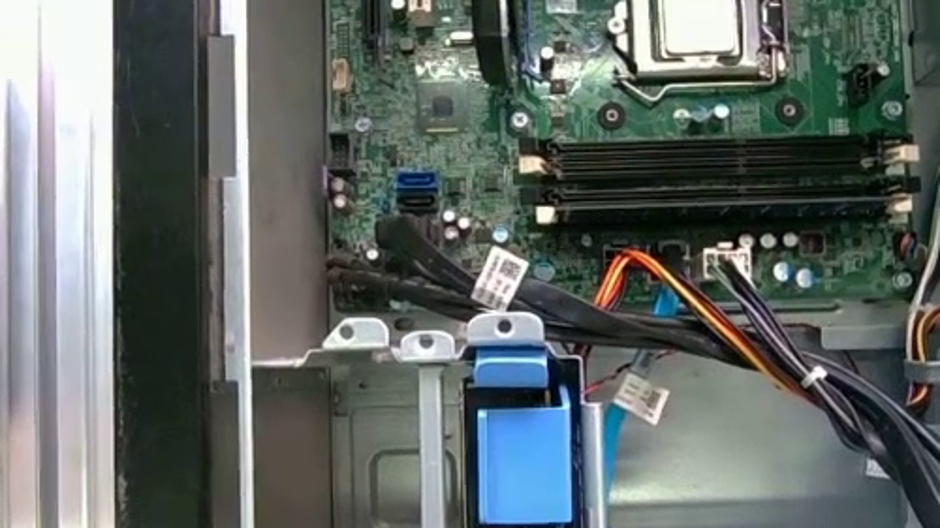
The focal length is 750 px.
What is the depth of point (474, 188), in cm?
31.2
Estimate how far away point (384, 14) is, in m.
0.314
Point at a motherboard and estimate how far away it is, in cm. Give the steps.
Location: (589, 64)
Edges: (329, 85), (905, 85)
Size in pixels = 905 − 329 = 576 px
True size ≈ 24.3 cm
Depth = focal length × true size ÷ size in pixels = 750 × 24.3 ÷ 576 = 31.6 cm
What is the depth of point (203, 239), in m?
0.156
